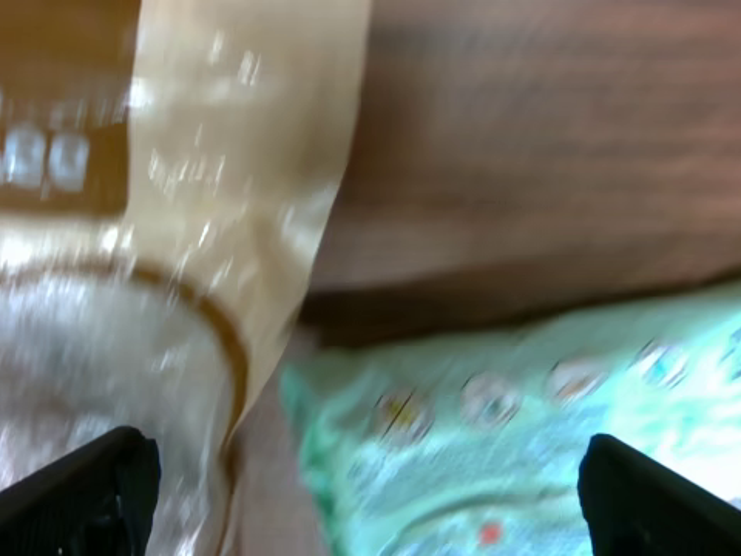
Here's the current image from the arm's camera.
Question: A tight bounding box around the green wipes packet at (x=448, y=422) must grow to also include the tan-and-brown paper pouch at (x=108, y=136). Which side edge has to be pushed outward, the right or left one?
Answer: left

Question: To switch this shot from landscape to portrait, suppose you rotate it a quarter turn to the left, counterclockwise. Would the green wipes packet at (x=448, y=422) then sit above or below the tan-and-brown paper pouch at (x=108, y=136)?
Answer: above

